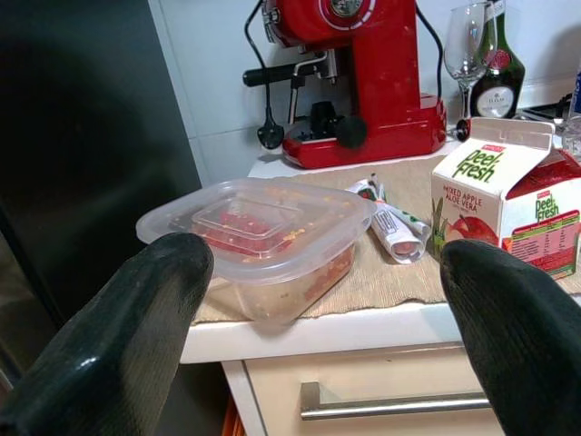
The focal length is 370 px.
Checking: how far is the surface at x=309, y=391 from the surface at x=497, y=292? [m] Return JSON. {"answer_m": 0.280}
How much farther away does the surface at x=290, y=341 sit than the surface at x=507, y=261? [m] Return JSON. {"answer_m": 0.201}
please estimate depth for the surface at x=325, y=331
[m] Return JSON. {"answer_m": 0.273}
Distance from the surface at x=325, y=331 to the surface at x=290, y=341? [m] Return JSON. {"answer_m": 0.028}
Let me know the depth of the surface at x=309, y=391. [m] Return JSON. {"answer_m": 0.319}
